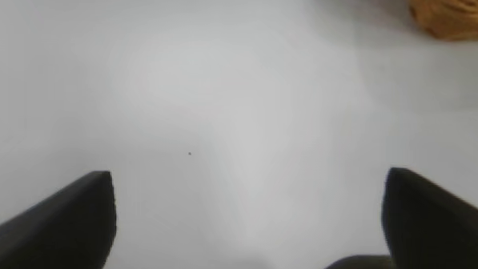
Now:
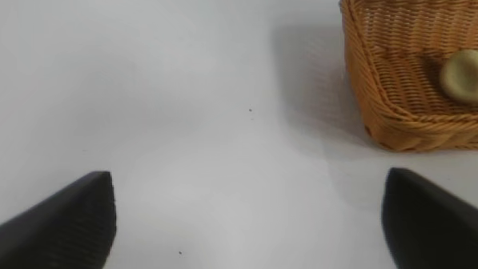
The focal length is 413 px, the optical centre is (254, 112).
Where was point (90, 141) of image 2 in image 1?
[78, 17]
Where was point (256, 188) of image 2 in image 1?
[274, 81]
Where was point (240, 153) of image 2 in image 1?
[256, 37]
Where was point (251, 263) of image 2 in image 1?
[266, 166]
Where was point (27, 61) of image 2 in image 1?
out of view
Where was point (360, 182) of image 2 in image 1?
[395, 75]
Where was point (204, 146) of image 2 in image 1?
[213, 27]
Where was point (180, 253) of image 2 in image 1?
[189, 153]
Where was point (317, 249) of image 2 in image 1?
[339, 152]
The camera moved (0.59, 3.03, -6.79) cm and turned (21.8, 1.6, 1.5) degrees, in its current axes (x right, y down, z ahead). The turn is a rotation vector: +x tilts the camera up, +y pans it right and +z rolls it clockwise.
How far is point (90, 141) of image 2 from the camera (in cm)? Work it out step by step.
Same point in image 1: (78, 17)
Lens distortion: small
Corrected for the turn = (78, 17) rotated by (-21.8, -1.6, -1.5) degrees = (66, 181)
Disparity in y = 181 - 141 = 40 px
Pixels from centre = 181 - 112 = 69 px
Depth = (focal length * move down - pixels from centre * move ahead) / disparity = (413 * 3.03 - 69 * (-6.79)) / 40 = (1251.39 - (-468.51)) / 40 = 1719.9 / 40 = 43.0 cm
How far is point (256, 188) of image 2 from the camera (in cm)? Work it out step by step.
Same point in image 1: (274, 81)
Lens distortion: small
Corrected for the turn = (274, 81) rotated by (-21.8, -1.6, -1.5) degrees = (264, 242)
Disparity in y = 242 - 188 = 54 px
Pixels from centre = 242 - 112 = 130 px
Depth = (focal length * move down - pixels from centre * move ahead) / disparity = (413 * 3.03 - 130 * (-6.79)) / 54 = (1251.39 - (-882.7)) / 54 = 2134.09 / 54 = 39.5 cm
